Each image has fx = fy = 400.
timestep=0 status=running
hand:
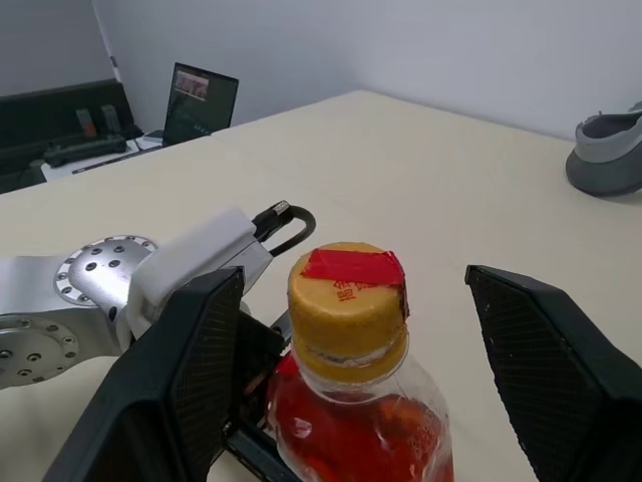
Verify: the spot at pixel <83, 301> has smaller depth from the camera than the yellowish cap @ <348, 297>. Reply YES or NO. NO
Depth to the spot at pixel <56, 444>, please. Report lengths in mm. 253 millimeters from the camera.
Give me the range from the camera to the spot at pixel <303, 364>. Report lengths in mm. Looks like 98 millimeters.
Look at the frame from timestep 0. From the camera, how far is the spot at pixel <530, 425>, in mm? Approximately 74 millimeters.
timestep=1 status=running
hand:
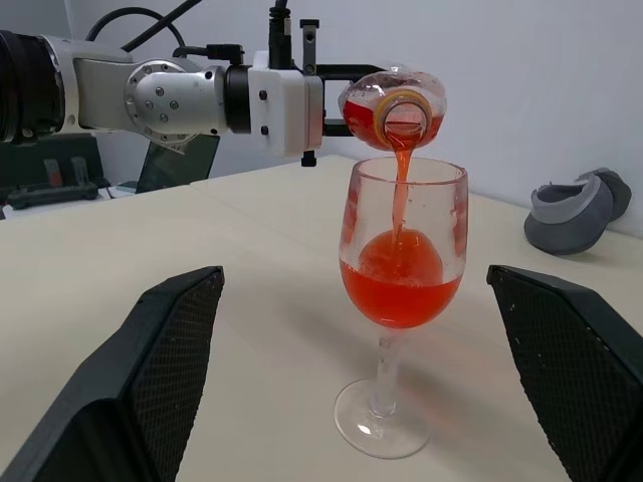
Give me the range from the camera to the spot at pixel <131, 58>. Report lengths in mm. 277 millimeters, roughly.
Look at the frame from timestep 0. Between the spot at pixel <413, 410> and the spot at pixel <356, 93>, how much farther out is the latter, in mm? The spot at pixel <356, 93> sits 734 millimeters further back.
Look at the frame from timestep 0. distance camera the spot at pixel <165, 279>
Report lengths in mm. I'd estimate 122 millimeters.
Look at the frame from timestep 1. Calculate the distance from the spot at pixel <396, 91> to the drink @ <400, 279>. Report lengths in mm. Close to 103 millimeters.
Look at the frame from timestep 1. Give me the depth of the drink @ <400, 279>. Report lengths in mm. 203 millimeters.
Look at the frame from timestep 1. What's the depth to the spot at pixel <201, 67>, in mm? Close to 267 millimeters.
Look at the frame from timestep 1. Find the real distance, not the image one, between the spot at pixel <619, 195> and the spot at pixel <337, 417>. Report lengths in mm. Around 498 millimeters.
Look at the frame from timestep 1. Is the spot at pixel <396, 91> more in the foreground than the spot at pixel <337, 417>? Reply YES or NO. YES
